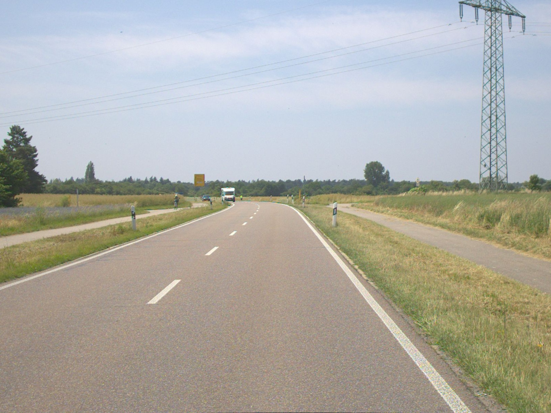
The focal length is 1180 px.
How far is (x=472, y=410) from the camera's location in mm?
8160

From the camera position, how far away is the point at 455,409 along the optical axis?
27.1ft

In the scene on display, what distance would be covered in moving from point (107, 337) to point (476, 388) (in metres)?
4.43

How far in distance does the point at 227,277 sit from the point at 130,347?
29.0 feet

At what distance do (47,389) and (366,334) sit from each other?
4.23 meters

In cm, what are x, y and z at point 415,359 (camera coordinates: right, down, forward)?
(127, 137, 1065)

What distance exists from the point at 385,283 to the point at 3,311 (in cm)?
649

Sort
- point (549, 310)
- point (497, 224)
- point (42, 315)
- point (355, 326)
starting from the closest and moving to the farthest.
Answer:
point (355, 326) < point (42, 315) < point (549, 310) < point (497, 224)

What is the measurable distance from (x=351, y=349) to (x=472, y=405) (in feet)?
9.65

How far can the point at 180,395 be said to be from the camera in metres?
8.88

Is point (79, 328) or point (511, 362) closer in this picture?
point (511, 362)

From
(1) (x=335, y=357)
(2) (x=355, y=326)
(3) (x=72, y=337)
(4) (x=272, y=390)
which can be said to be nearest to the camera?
(4) (x=272, y=390)

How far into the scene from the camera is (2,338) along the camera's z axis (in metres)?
12.3

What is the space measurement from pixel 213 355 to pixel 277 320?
9.83ft

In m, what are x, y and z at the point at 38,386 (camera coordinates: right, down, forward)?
(-1.83, 1.39, 9.17)

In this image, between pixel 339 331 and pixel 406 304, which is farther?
pixel 406 304

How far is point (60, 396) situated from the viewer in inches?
345

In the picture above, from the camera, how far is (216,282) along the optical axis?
19496 millimetres

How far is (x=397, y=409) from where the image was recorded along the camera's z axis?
8216 millimetres

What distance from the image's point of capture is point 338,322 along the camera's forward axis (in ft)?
44.3

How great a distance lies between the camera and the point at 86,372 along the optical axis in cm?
987

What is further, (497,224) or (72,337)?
(497,224)

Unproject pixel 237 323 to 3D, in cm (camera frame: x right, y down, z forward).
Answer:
(-44, 132, 1344)
